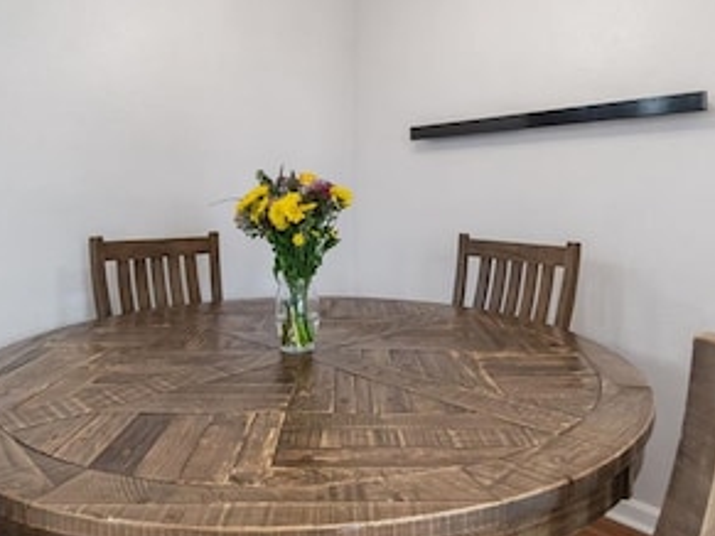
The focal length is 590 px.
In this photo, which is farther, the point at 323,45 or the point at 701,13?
the point at 323,45

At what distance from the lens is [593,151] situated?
2.10 meters

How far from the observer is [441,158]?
2630 mm

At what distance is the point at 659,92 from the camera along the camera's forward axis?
192 cm

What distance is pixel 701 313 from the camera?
6.31ft

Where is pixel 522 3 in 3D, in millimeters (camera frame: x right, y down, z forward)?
(669, -1078, 2260)

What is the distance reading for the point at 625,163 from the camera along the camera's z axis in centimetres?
203

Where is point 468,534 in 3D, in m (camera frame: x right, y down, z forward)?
(0.13, 0.31, 0.77)

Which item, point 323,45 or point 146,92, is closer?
point 146,92

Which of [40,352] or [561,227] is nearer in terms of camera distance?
[40,352]

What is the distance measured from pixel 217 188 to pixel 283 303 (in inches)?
50.7

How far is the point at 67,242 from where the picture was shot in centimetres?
217

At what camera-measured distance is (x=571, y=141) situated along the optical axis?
2.17 metres

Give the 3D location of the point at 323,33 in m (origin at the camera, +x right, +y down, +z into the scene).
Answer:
(-0.17, -1.20, 2.84)

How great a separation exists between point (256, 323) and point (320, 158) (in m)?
1.40

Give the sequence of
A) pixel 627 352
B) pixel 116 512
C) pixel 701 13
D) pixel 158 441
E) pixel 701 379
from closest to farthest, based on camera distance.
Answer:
pixel 701 379
pixel 116 512
pixel 158 441
pixel 701 13
pixel 627 352

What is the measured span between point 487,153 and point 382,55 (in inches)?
32.5

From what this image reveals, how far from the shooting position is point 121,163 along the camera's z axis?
228cm

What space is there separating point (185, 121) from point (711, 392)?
224 centimetres

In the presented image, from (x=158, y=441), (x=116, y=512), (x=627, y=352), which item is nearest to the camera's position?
(x=116, y=512)

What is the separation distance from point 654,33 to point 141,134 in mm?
1934

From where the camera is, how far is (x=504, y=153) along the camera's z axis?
239 cm

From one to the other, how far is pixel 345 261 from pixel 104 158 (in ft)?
4.26
